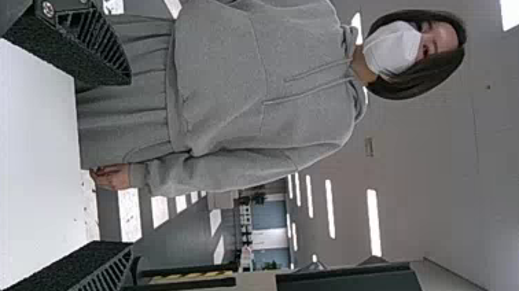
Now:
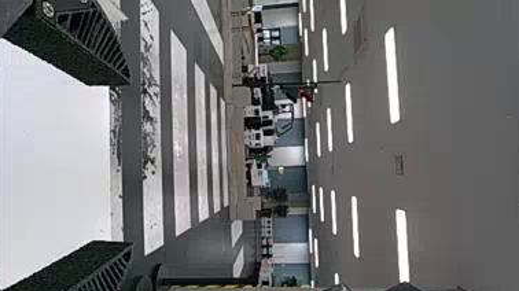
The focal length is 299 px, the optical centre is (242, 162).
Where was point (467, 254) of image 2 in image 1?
[431, 227]
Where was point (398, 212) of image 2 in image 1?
[369, 192]
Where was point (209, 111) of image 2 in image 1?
hidden
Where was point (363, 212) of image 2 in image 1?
[337, 194]
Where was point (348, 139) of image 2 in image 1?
hidden
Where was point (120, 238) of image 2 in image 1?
[95, 232]
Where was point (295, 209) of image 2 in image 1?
[273, 195]
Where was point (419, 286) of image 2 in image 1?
[388, 258]
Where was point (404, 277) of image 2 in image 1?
[376, 252]
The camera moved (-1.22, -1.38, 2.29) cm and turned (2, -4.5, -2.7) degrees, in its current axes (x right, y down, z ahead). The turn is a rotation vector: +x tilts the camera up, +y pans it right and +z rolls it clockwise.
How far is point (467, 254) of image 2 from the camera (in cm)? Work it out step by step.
Same point in image 1: (431, 227)
Lens distortion: small
Corrected for the turn = (431, 227) rotated by (-2, 4.5, 2.7) degrees = (464, 252)
Shift in x = 464 − 467 = -3 px, too small to triangulate
Depth ≈ 256.2 cm
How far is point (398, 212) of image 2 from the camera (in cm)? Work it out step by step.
Same point in image 1: (369, 192)
Lens distortion: small
Corrected for the turn = (369, 192) rotated by (-2, 4.5, 2.7) degrees = (396, 211)
Shift in x = 396 − 398 = -2 px, too small to triangulate
Depth ≈ 392.1 cm
